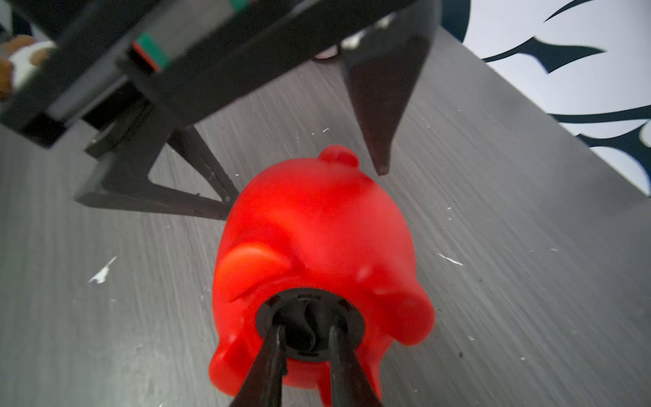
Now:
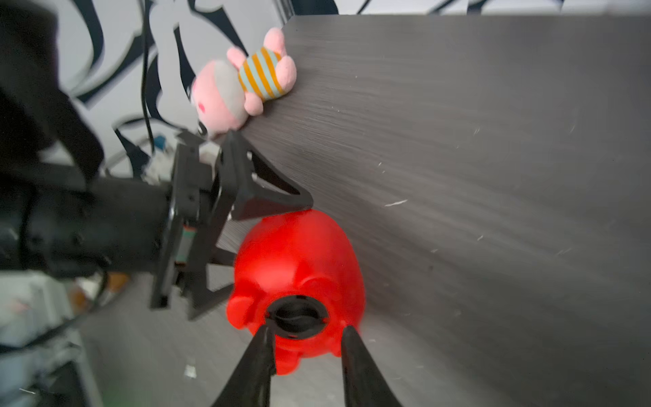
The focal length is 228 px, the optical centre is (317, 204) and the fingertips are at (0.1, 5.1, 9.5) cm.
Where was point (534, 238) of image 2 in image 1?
[574, 398]
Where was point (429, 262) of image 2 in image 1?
[461, 347]
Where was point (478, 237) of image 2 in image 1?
[521, 357]
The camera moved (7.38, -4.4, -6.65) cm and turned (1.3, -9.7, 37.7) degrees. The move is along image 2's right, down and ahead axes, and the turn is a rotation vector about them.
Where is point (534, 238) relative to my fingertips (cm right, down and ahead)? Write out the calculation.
Match in image 1: (574, 398)
Lens distortion: small
Without the rotation = (574, 398) rotated by (-1.3, 9.7, -37.7) degrees = (788, 190)
Shift in x = 788 - 534 = 254 px
Pixels from centre = 788 - 317 = 471 px
Depth = (focal length * move right - pixels from centre * move ahead) / shift = (228 * 7.38 - 471 * (-6.65)) / 254 = (1682.64 - (-3132.15)) / 254 = 4814.79 / 254 = 19.0 cm
Right of the camera ~ 18.2 cm
Down from the camera ~ 2.6 cm
From the fingertips = (right, down, depth) - fingertips = (18.2, 2.6, 19.0) - (0.1, 5.1, 9.5) = (18.1, -2.5, 9.5) cm
Is that point where the fingertips would close? no
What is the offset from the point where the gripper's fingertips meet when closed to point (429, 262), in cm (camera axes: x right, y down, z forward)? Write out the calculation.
Match in image 1: (461, 347)
Lens distortion: small
Without the rotation = (461, 347) rotated by (-1.3, 9.7, -37.7) degrees = (596, 225)
Shift in x = 596 - 429 = 167 px
Pixels from centre = 596 - 317 = 279 px
Depth = (focal length * move right - pixels from centre * move ahead) / shift = (228 * 7.38 - 279 * (-6.65)) / 167 = (1682.64 - (-1855.35)) / 167 = 3537.99 / 167 = 21.2 cm
Right of the camera ~ 10.4 cm
Down from the camera ~ 5.0 cm
From the fingertips = (right, down, depth) - fingertips = (10.4, 5.0, 21.2) - (0.1, 5.1, 9.5) = (10.3, -0.1, 11.7) cm
Is that point where the fingertips would close? no
